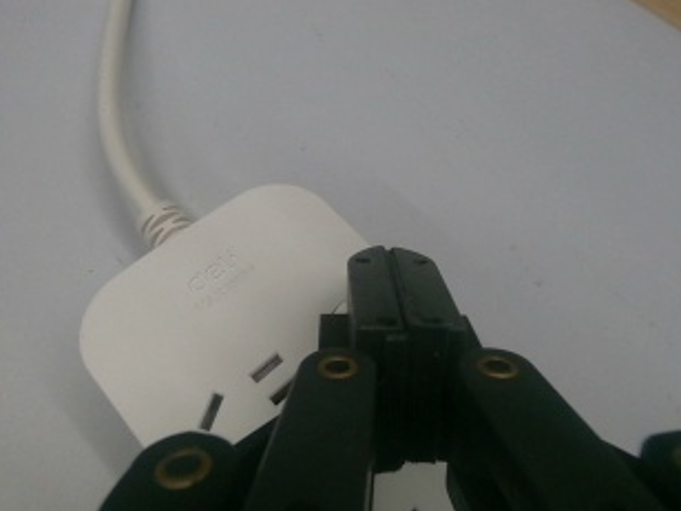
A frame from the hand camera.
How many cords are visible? One
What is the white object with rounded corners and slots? A power strip
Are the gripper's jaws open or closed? Closed
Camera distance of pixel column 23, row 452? 119 millimeters
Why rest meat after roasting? Resting lets the juices redistribute so the meat stays moist when it's cut.
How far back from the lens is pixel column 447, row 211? 169 millimeters
